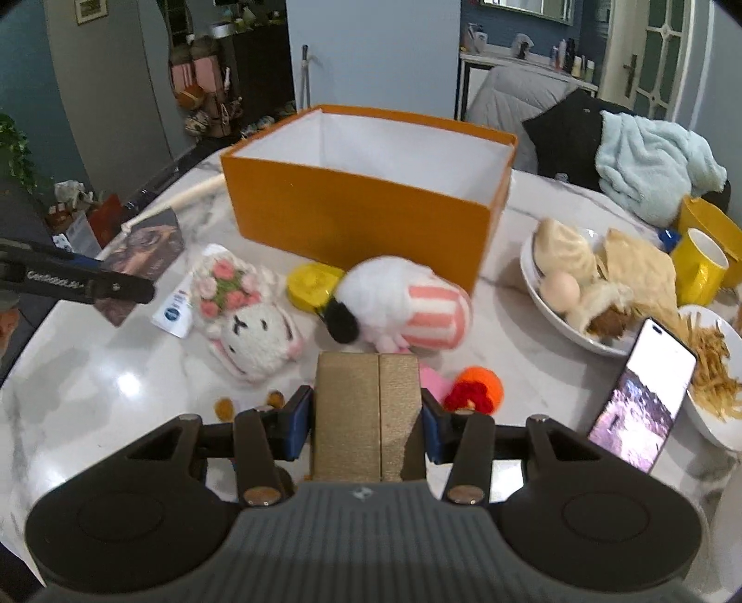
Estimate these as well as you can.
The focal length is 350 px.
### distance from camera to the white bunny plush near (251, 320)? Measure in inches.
Somewhere near 10.4 inches.

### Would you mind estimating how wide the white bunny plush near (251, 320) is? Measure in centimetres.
About 6.3 centimetres across.

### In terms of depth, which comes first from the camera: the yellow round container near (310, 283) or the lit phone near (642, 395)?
The lit phone is in front.

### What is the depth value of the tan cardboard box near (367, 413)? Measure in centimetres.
Estimated at 11.8 centimetres.

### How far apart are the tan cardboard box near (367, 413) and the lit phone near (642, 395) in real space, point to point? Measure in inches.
It's about 9.7 inches.

